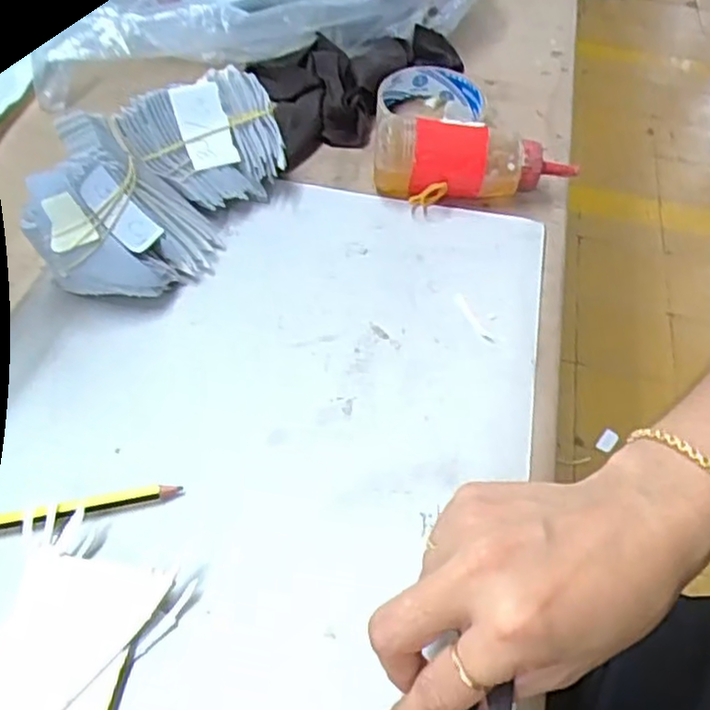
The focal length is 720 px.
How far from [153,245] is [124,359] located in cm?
7.2

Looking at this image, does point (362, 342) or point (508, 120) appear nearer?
point (362, 342)

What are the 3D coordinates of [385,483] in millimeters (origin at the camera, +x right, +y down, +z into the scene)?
(15, 64, 358)

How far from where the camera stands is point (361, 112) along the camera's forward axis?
54.2 cm

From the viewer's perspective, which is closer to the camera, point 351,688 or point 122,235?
point 351,688

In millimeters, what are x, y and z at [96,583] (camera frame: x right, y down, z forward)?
(-111, 98, 306)

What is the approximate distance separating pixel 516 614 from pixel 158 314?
0.274 meters

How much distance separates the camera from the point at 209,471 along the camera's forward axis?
35.6 centimetres

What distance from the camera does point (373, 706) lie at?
0.965ft

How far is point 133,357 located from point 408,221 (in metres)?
0.204

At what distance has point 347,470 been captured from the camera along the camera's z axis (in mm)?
360

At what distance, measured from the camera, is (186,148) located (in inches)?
18.14

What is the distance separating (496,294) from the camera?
45.0 cm

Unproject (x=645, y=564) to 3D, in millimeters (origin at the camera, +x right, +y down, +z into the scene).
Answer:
(105, 76, 260)

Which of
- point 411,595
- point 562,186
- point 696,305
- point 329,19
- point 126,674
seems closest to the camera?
point 411,595

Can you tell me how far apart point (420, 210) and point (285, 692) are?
1.041 feet

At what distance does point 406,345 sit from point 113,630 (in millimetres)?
215

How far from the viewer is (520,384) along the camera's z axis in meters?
0.405

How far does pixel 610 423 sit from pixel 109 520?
1.152 m

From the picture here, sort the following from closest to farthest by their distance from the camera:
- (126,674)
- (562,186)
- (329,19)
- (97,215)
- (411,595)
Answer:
(411,595) < (126,674) < (97,215) < (562,186) < (329,19)

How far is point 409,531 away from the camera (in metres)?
0.343

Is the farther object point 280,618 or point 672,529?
point 280,618

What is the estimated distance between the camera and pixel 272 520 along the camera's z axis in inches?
13.49
